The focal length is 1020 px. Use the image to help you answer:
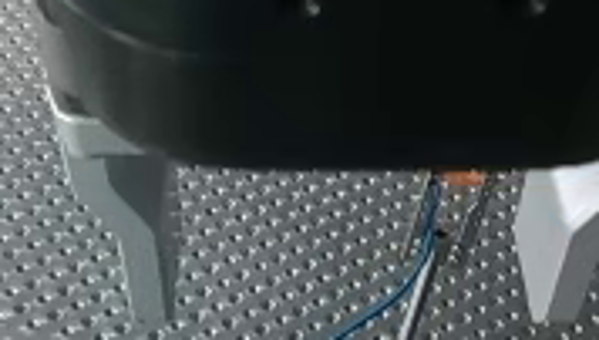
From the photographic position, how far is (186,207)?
0.671 m

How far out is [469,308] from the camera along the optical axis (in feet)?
2.080

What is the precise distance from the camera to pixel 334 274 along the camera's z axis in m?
0.641

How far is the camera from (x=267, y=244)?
65.4 centimetres

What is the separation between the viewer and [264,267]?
0.638m

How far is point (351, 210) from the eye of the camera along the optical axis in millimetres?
687

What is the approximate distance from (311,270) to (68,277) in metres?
0.150

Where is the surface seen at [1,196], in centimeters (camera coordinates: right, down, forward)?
(-19.1, 1.7, 65.3)

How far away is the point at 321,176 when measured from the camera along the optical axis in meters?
0.709

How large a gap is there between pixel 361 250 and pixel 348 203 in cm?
4.4

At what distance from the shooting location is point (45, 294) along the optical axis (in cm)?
59.9

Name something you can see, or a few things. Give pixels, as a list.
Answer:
- orange clip (459, 180)

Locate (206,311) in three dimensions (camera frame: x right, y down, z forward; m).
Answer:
(-0.055, 0.084, 0.605)
